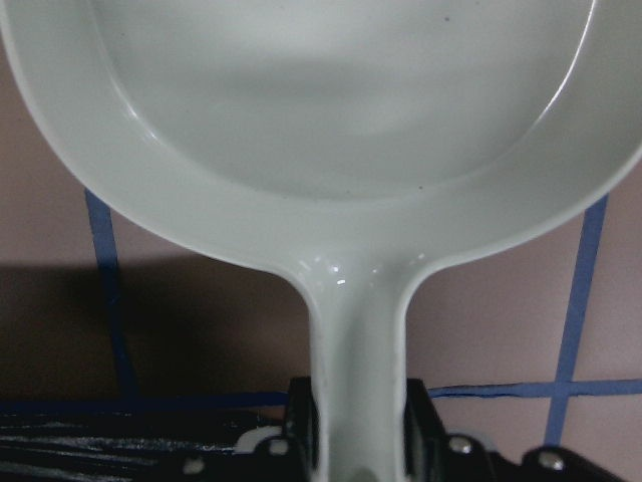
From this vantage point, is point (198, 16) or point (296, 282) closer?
point (296, 282)

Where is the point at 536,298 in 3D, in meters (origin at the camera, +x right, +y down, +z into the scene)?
(0.112, 0.030, 0.244)

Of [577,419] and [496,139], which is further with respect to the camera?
[577,419]

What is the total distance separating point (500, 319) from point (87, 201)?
0.216 meters

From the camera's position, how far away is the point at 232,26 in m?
0.182

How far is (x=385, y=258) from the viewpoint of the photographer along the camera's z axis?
156 millimetres

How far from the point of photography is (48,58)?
15.7 centimetres

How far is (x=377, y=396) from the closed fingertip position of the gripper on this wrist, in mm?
21

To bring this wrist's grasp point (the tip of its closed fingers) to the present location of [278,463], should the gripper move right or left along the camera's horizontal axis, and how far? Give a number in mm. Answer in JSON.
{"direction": "left", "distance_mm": 22}

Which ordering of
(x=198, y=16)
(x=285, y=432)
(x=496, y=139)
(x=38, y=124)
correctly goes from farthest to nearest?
(x=496, y=139) → (x=198, y=16) → (x=38, y=124) → (x=285, y=432)

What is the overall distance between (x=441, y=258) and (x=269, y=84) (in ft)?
0.337

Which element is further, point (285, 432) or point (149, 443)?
point (149, 443)

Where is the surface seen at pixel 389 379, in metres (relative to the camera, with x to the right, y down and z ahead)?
(0.020, 0.042, 0.143)

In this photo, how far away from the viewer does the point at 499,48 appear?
0.193 m

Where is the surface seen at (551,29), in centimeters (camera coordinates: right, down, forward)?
(9.3, -8.6, 18.9)

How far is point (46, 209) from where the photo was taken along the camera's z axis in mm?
221

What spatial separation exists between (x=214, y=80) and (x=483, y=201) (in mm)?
118

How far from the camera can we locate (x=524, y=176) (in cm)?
18.2

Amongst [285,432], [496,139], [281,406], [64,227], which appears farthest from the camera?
[281,406]

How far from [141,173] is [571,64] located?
0.177 m

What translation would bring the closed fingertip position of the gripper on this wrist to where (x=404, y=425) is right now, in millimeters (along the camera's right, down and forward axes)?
(13, -2, -19)

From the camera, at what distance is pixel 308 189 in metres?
0.198

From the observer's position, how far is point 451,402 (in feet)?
0.858

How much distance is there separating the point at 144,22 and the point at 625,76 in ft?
0.598

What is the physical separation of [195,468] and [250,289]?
137 mm

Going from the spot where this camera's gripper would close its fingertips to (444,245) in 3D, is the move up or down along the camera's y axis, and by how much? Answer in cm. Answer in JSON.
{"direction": "up", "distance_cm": 5.6}

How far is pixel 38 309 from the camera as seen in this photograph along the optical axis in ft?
0.779
